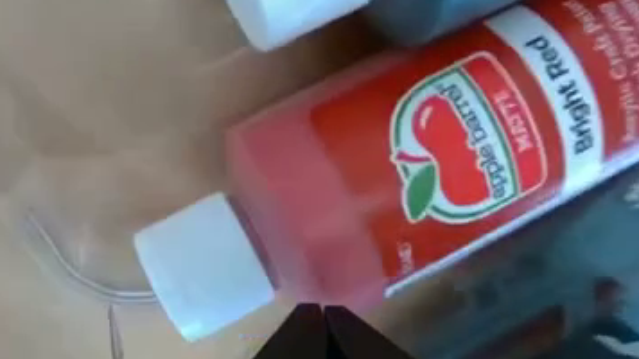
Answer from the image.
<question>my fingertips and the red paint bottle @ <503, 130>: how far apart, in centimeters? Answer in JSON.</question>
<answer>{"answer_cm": 5}</answer>
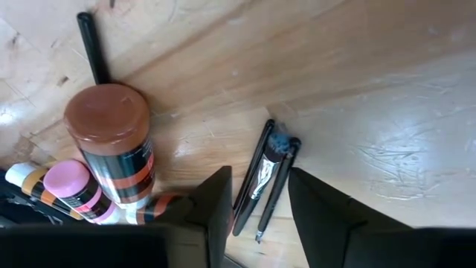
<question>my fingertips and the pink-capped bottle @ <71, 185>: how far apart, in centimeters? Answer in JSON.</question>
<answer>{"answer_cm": 19}</answer>
